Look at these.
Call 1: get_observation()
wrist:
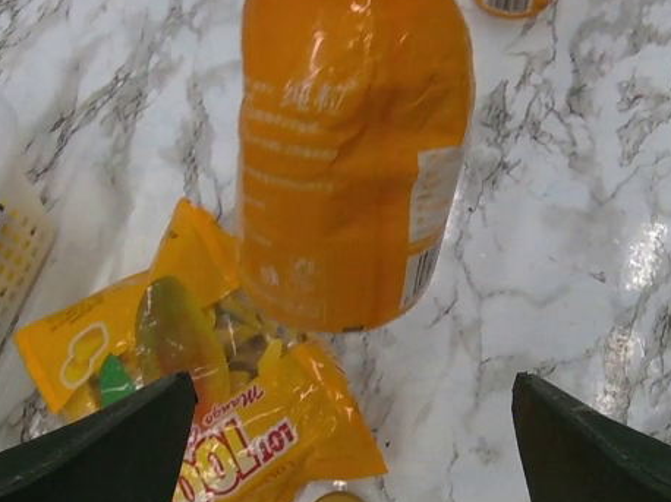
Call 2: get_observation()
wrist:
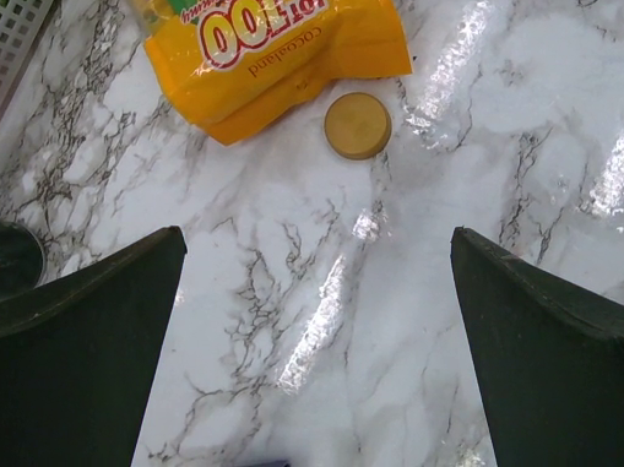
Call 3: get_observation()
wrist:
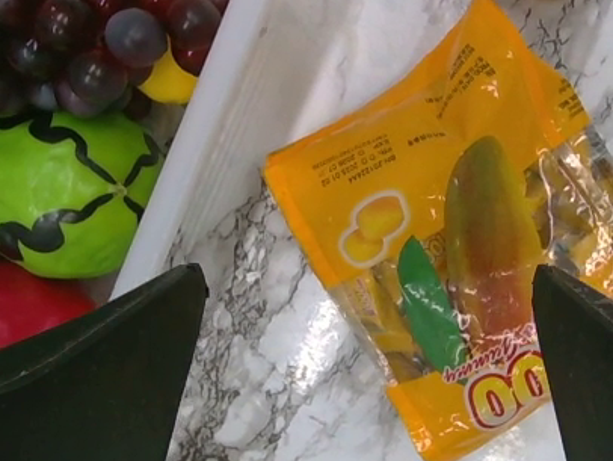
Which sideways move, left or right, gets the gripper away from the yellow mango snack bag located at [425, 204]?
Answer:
Left.
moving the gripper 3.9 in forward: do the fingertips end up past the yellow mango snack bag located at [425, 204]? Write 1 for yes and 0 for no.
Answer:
1
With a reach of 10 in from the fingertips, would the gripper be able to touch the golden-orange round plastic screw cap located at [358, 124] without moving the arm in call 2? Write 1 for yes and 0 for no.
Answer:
1
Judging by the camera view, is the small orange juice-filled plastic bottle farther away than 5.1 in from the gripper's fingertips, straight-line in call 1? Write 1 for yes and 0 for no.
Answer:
0
